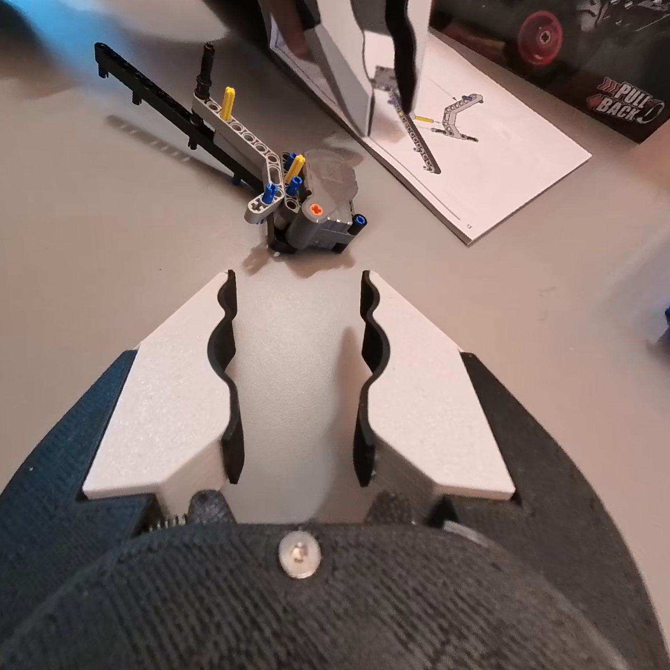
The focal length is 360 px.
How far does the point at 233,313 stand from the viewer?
123 mm

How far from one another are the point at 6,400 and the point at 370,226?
0.191 m

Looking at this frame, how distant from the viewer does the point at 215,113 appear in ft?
0.544

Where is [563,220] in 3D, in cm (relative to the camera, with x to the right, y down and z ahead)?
(13.6, -7.2, 22.8)

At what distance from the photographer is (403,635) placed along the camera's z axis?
4.7 cm

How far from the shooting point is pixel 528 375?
18.6cm

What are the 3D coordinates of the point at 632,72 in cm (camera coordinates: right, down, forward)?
(19.1, -17.3, 24.0)

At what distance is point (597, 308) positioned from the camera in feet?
0.683

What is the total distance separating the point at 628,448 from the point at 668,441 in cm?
2.2

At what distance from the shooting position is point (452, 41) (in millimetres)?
281

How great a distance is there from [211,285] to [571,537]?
0.104 m

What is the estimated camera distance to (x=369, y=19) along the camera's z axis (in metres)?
0.199

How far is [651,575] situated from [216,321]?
197 mm

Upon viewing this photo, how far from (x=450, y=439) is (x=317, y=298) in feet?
0.383

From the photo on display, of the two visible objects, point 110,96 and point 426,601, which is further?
point 110,96

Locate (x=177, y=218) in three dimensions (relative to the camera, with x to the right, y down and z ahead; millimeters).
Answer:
(-86, -64, 180)

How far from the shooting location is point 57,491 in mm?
58

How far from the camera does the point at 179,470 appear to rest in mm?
64

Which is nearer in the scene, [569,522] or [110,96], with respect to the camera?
[569,522]

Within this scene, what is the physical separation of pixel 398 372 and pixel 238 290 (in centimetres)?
11.0
